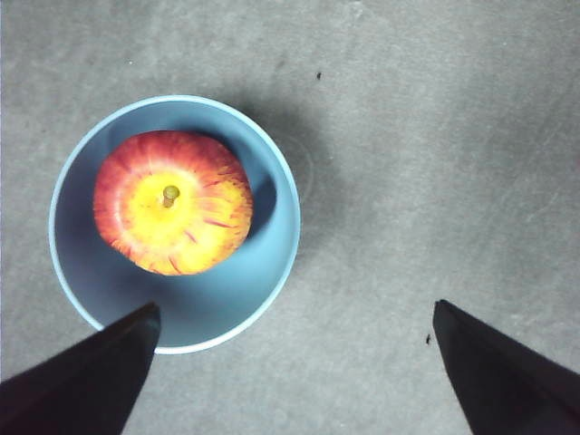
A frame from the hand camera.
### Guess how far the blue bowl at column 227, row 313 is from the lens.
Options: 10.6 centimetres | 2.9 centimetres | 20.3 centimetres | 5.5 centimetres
20.3 centimetres

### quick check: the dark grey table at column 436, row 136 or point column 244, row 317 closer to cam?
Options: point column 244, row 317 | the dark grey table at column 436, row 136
point column 244, row 317

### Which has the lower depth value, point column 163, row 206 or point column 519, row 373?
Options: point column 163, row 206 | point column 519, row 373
point column 519, row 373

